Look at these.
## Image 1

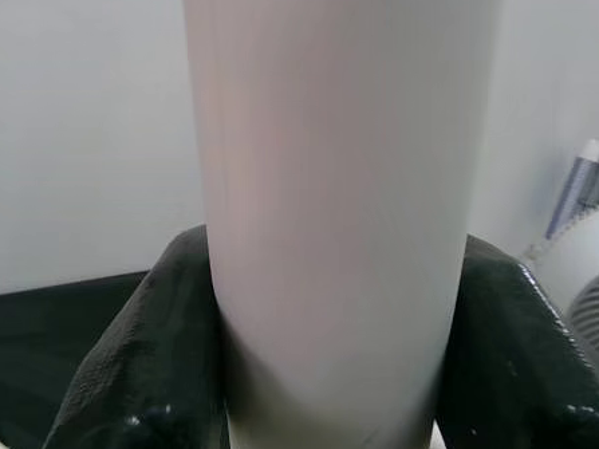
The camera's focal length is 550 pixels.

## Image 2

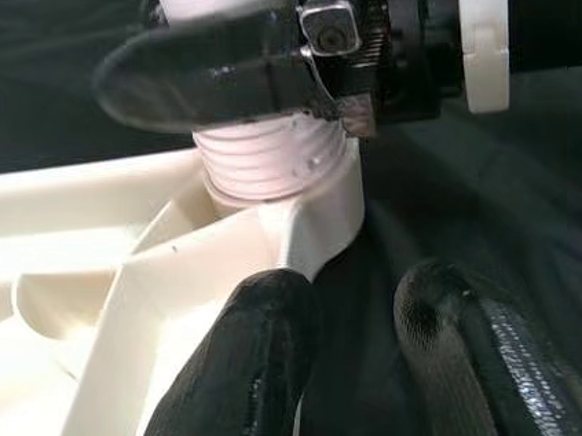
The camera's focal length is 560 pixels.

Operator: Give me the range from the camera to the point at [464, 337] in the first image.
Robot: 0.068 metres
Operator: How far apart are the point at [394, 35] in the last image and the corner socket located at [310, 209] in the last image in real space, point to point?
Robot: 0.066 metres
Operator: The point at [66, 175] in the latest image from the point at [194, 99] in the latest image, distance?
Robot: 0.088 metres
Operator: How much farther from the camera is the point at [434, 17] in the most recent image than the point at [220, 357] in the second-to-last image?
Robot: 0.053 metres
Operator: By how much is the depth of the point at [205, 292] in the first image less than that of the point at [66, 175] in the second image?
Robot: 0.133 metres
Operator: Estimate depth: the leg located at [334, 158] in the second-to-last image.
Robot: 0.055 metres
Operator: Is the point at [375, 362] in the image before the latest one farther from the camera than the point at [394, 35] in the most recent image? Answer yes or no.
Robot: No
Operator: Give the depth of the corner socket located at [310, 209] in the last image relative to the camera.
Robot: 0.176 metres
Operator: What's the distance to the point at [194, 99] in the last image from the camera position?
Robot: 0.134 metres
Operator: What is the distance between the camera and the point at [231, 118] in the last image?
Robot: 0.138 metres
